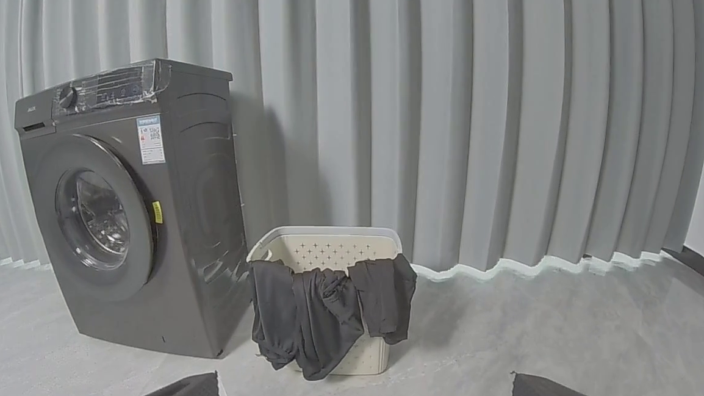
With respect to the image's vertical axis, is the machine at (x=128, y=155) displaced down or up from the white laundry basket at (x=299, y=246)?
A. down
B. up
B.
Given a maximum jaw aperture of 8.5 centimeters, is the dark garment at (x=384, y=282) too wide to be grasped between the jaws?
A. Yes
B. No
A.
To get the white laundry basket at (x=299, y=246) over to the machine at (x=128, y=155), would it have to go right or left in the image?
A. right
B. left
B.
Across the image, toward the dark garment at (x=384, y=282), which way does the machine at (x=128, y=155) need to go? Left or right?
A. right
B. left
A.
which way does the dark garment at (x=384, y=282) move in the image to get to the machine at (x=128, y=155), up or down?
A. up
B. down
A.
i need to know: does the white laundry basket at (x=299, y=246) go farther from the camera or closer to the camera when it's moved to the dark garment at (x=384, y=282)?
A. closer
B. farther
A.
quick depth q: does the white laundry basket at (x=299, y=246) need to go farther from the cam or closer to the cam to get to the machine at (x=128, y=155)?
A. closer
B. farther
A.
